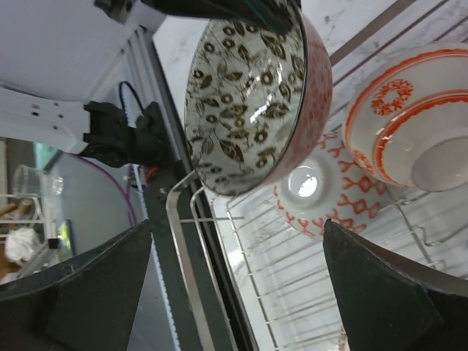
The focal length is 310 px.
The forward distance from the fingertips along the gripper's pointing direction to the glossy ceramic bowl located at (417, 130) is 0.072 m.
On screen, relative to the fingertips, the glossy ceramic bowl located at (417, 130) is higher.
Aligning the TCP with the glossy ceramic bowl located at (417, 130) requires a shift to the right.
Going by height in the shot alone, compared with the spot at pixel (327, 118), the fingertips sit lower.
